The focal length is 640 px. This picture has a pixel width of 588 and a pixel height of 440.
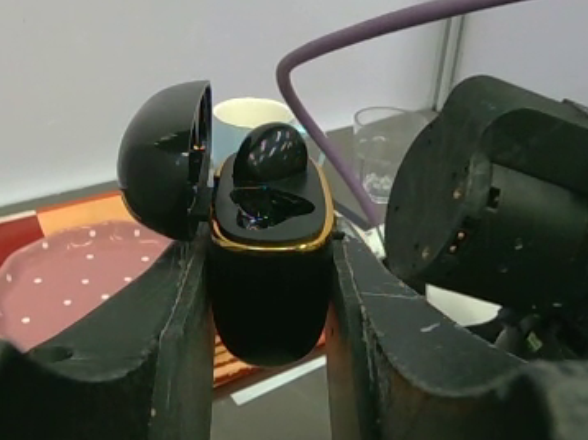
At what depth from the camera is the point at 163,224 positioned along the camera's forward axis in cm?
10.7

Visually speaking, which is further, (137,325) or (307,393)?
(307,393)

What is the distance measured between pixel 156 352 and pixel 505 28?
975 mm

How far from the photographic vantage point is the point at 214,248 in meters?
0.116

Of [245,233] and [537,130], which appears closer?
[245,233]

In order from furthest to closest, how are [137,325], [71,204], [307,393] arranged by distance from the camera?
[71,204] → [307,393] → [137,325]

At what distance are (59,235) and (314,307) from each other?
0.511 meters

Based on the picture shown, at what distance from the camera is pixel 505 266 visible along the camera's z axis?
7.80 inches

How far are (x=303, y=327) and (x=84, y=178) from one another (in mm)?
674

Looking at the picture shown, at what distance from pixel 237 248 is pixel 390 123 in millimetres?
658

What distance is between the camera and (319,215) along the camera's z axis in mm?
119

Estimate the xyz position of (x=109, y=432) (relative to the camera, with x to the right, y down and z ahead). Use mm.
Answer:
(-14, 16, 51)

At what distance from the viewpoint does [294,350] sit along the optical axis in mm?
127

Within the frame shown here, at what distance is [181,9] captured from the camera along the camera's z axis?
2.371ft

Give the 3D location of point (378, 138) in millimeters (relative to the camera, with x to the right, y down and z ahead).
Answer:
(93, -90, 707)

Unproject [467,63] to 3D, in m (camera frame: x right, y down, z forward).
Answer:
(0.277, -0.251, 1.017)

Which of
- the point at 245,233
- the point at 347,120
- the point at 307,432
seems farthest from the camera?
the point at 347,120

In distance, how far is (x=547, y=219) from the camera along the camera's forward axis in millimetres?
195

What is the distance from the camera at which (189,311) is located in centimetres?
9.3

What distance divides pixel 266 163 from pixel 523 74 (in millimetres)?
903

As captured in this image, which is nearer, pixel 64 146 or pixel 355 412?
pixel 355 412

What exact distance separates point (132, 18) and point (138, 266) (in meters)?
0.294

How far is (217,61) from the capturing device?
0.785 m
